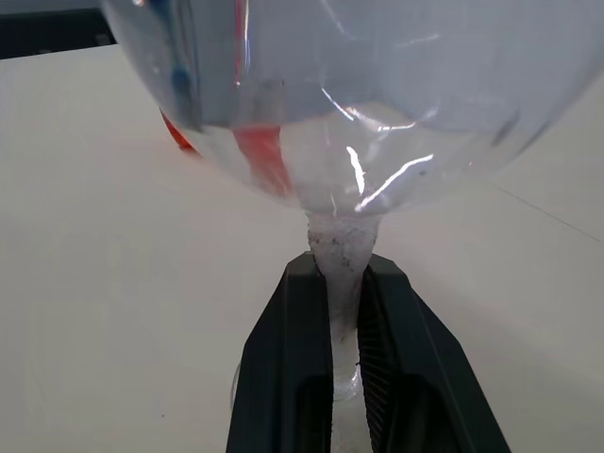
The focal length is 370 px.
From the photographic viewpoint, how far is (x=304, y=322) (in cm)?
6.7

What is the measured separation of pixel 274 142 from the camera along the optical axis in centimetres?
7.6

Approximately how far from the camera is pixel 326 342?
0.064 metres

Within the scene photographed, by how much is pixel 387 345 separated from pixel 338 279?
19 mm

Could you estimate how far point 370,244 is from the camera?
0.250 ft

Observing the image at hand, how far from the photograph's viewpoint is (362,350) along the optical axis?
0.269 ft

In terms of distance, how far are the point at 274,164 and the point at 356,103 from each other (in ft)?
0.070

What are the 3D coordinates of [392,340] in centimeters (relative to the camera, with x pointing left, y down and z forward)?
(-1.6, 1.9, 6.4)

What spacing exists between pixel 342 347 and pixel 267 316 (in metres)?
0.028

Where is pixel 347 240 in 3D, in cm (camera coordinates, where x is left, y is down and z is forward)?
(-0.9, 0.2, 7.1)

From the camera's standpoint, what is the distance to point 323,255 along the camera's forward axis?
75 millimetres

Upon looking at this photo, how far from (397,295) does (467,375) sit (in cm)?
1.8

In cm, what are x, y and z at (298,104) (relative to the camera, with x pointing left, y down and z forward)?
(0.0, -2.5, 7.2)

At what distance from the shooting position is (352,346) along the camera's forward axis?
91 millimetres

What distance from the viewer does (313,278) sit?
77 millimetres

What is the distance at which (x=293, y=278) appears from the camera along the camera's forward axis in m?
0.077
